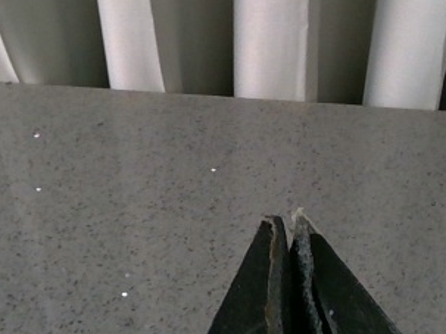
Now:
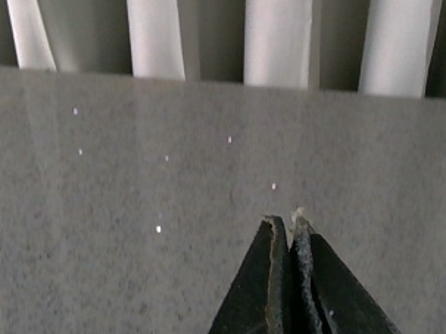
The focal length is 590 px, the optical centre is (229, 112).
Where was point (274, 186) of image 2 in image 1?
hidden
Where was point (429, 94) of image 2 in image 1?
[444, 107]
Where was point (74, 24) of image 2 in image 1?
[37, 31]
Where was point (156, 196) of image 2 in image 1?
[124, 247]
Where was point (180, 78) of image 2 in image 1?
[159, 90]
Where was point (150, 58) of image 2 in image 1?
[125, 66]
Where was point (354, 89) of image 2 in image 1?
[357, 101]
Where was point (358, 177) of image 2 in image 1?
[363, 217]
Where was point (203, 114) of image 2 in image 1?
[185, 136]
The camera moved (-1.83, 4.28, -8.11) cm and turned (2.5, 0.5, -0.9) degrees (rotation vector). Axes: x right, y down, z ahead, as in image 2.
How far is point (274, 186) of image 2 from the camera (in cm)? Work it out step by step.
In image 1: hidden, so can't triangulate
Depth by eye ≈ 50.8 cm
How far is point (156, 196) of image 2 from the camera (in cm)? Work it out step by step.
In image 1: (124, 247)
Lens distortion: small
Corrected for the turn = (124, 247) rotated by (-2.5, -0.5, 0.9) degrees = (115, 273)
Shift in y = 273 - 196 = 77 px
Pixels from centre = 273 - 112 = 161 px
Depth = (focal length · move down - pixels from centre · move ahead) / shift = (590 · 4.28 - 161 · (-8.11)) / 77 = (2525.2 - (-1305.71)) / 77 = 3830.91 / 77 = 49.8 cm
